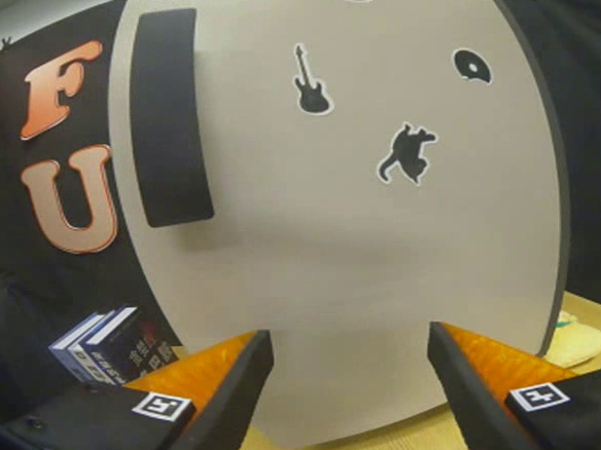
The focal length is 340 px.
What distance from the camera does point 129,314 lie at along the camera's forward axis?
50.1 centimetres

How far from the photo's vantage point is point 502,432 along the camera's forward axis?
6.1 cm

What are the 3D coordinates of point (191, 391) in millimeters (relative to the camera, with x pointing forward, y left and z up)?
(98, 39, -65)

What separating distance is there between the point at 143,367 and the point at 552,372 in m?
0.56

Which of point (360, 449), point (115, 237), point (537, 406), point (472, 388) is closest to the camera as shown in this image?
point (537, 406)

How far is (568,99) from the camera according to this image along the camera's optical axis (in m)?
0.79

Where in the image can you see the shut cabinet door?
(347, 227)

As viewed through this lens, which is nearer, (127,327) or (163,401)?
(163,401)

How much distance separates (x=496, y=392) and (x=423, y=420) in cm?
43.2

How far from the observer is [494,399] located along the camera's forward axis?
7.9 cm

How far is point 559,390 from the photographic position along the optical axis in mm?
66

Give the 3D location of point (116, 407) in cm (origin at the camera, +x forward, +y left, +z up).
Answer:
(7.4, 5.6, -6.0)

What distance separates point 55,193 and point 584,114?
1.64m

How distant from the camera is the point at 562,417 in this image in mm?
53

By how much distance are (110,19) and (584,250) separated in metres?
1.78

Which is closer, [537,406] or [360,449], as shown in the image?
[537,406]

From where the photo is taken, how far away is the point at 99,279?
0.78 meters

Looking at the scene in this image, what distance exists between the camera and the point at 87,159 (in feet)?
2.34
